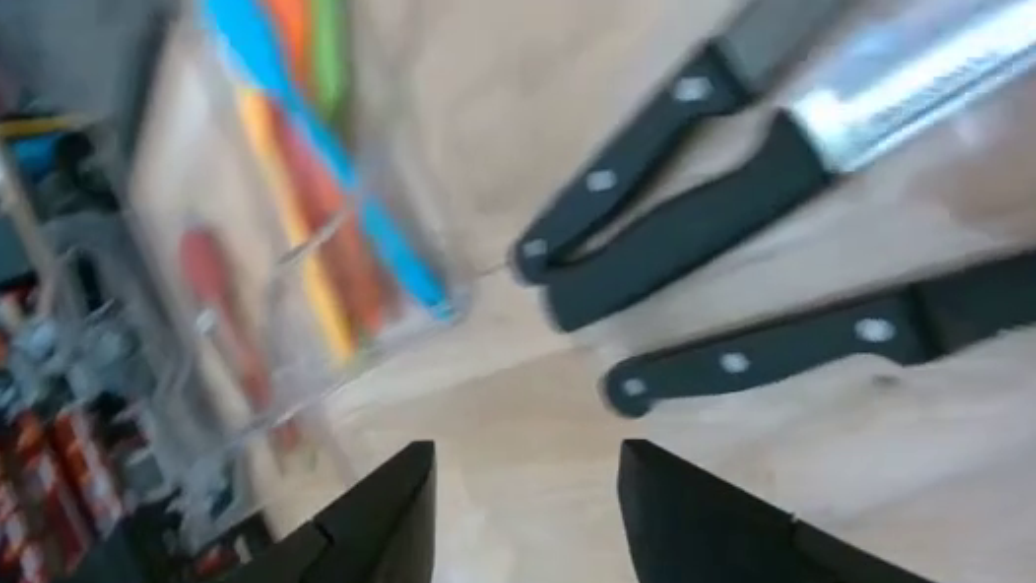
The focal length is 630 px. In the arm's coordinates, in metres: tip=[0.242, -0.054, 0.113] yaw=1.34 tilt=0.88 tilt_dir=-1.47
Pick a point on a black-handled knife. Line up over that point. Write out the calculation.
Black-handled knife: at (922, 322)
Spot straight below the gripper: (822, 261)
Error right in the picture: about 0.029 m
Error up in the picture: about -0.001 m
Picture right, in the arm's axes = (cos(yaw), sin(yaw)) = (cos(1.34), sin(1.34)) = (0.229, 0.973)
Picture up, in the arm's axes = (-sin(yaw), cos(yaw)) = (-0.973, 0.229)
Move = error right * picture right + error up * picture up = 0.029 * (0.229, 0.973) + (-0.001) * (-0.973, 0.229) = (0.008, 0.028) m
Goal = tip + move = (0.242, -0.054) + (0.008, 0.028) = (0.250, -0.026) m
Length of the move = sqrt(0.008^2 + 0.028^2) = 0.029 m
Lined up to begin with (within 0.02 m)? 0.029 >= 0.02, so no
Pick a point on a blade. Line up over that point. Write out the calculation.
Blade: at (765, 36)
Spot straight below the gripper: (822, 261)
Error right in the picture: about -0.030 m
Error up in the picture: about 0.054 m
Picture right, in the arm's axes = (cos(yaw), sin(yaw)) = (cos(1.34), sin(1.34)) = (0.229, 0.973)
Picture up, in the arm's axes = (-sin(yaw), cos(yaw)) = (-0.973, 0.229)
Move = error right * picture right + error up * picture up = -0.030 * (0.229, 0.973) + 0.054 * (-0.973, 0.229) = (-0.059, -0.017) m
Goal = tip + move = (0.242, -0.054) + (-0.059, -0.017) = (0.183, -0.071) m
Length of the move = sqrt((-0.059)^2 + (-0.017)^2) = 0.061 m
Lined up to begin with (within 0.02 m)? 0.061 >= 0.02, so no
